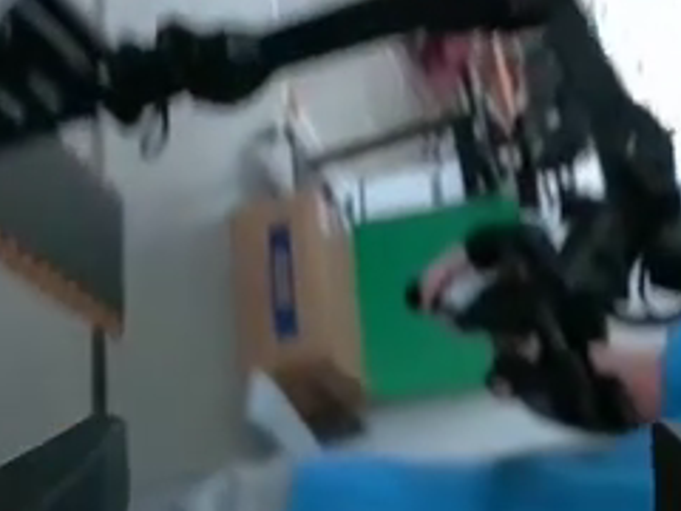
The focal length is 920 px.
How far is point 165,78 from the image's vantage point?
968 millimetres

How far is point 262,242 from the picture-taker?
12.420 feet

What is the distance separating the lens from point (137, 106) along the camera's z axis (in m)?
0.992

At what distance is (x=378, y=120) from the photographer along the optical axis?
5.167m

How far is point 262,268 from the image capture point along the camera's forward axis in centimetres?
368.8

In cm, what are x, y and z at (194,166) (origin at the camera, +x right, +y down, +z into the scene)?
(-57.9, -35.0, 364.8)

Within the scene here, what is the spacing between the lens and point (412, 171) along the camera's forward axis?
478.3 centimetres

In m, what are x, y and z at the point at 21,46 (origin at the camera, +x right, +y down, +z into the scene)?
(-0.301, -0.196, 0.868)

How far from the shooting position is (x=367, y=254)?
3.694 metres

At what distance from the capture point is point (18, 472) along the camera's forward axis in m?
0.086

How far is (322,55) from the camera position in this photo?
914 millimetres
